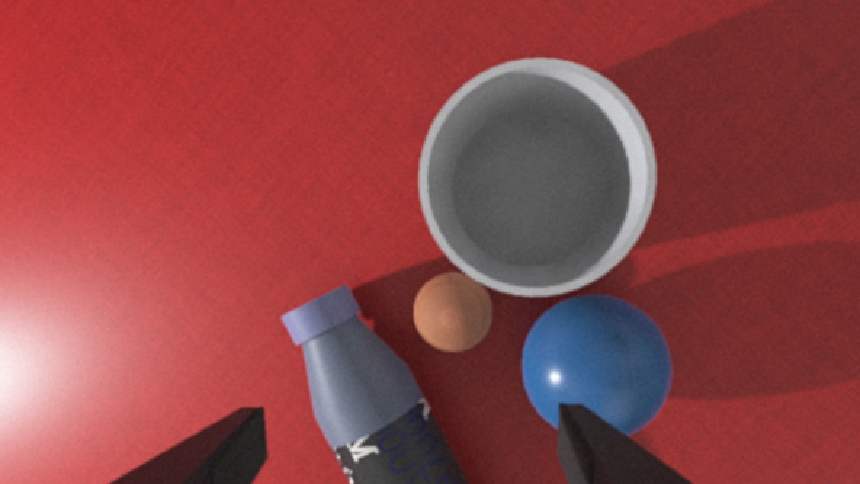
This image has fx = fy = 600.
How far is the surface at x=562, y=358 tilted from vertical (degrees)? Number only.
53
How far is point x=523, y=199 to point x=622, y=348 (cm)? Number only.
7.7
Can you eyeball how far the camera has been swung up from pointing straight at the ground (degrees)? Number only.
8
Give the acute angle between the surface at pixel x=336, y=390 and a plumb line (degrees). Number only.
71
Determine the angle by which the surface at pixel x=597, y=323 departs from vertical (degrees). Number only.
42
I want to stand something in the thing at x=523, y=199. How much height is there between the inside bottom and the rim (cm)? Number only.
6.3
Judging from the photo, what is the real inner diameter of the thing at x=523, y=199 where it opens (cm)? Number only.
6.8
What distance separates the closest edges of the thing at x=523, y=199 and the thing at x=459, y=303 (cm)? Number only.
0.8
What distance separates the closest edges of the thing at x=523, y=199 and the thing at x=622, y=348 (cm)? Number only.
1.0
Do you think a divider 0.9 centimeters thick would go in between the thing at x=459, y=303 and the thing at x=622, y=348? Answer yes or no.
yes
